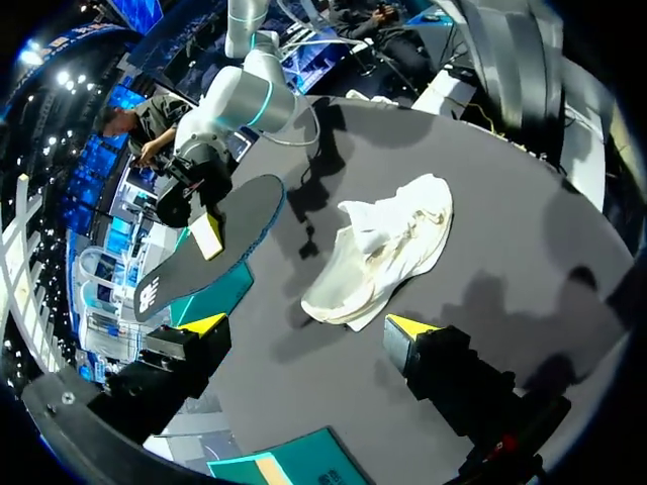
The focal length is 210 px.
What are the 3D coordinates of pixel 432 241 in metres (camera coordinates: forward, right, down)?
(0.276, 0.165, 0.000)

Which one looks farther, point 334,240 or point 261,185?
point 334,240

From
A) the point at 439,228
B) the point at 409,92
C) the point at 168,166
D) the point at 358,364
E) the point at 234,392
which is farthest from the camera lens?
the point at 409,92

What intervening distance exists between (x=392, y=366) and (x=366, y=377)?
0.050 metres

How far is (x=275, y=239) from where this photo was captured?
55.8cm

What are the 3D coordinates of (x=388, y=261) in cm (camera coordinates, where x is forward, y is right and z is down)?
(26.1, 9.1, 2.4)

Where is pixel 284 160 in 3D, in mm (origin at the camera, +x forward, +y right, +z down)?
(678, -109, -275)

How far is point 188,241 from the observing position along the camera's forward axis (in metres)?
0.211

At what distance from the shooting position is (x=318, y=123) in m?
0.631

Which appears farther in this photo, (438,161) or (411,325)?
(438,161)

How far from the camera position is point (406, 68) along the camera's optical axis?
3.558 feet

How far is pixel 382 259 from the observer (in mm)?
256

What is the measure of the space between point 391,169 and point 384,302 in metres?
0.265

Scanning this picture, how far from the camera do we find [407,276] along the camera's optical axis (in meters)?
0.307

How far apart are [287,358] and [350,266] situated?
0.849 feet

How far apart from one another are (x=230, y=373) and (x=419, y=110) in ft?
2.813

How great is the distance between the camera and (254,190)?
0.651 ft

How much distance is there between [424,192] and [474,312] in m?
0.191

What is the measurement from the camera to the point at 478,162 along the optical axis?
0.934 ft

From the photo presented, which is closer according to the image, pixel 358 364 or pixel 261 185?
pixel 261 185

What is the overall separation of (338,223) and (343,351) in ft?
0.833

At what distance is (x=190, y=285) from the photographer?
0.180m

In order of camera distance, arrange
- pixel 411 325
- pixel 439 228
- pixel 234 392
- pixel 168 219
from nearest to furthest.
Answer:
pixel 411 325
pixel 168 219
pixel 439 228
pixel 234 392
